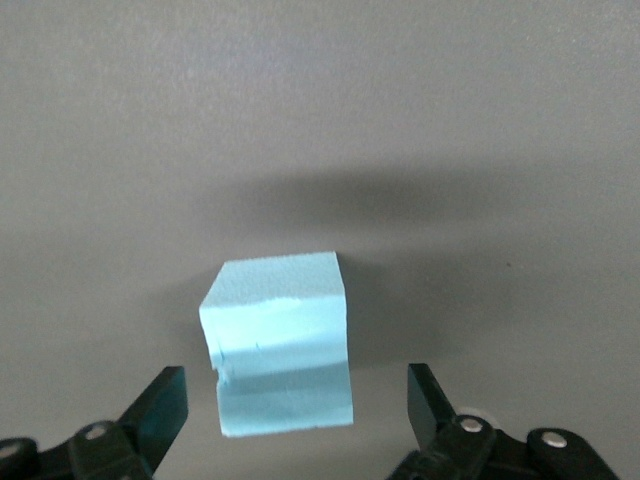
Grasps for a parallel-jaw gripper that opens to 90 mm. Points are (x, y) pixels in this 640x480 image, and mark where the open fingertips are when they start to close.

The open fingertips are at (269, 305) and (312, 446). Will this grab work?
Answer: No

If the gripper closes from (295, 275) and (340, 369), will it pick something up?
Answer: No

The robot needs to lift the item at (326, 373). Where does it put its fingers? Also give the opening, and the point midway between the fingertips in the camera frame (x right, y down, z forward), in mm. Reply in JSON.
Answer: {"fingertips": [[202, 342], [366, 324]], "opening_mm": 76, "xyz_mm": [-18, 41, 178]}

